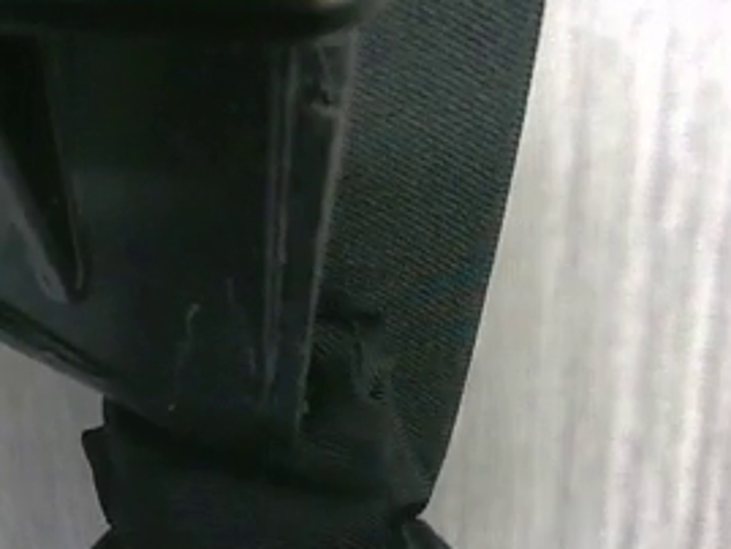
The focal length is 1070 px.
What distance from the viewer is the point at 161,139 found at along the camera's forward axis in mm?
83

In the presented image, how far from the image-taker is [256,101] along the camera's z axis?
7.9 centimetres

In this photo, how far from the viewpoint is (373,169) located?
0.12 m

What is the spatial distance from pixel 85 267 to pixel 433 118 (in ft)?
0.15

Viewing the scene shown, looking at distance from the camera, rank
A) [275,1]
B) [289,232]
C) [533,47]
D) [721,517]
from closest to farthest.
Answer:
[275,1] < [289,232] < [533,47] < [721,517]

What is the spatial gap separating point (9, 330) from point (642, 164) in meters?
0.08

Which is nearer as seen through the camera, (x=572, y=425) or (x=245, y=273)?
(x=245, y=273)

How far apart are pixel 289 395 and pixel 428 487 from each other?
0.115 feet

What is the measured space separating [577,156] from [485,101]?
0.01m

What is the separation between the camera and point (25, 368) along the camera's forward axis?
141mm

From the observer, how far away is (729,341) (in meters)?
0.14

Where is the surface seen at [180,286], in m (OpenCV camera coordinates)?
(-0.017, 0.001, 0.097)

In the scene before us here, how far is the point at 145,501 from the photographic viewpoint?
12.1 cm

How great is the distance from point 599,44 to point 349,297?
41mm

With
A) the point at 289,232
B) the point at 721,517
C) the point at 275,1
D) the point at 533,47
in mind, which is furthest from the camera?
the point at 721,517

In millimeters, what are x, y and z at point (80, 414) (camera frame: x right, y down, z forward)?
(-39, 19, 143)

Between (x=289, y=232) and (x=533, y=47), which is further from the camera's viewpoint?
(x=533, y=47)

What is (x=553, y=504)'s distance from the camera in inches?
5.80

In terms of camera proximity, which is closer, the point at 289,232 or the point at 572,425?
the point at 289,232

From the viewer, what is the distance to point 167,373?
108 millimetres

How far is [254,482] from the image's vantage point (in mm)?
123

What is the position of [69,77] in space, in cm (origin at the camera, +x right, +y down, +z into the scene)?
(-2.1, -1.4, 7.8)
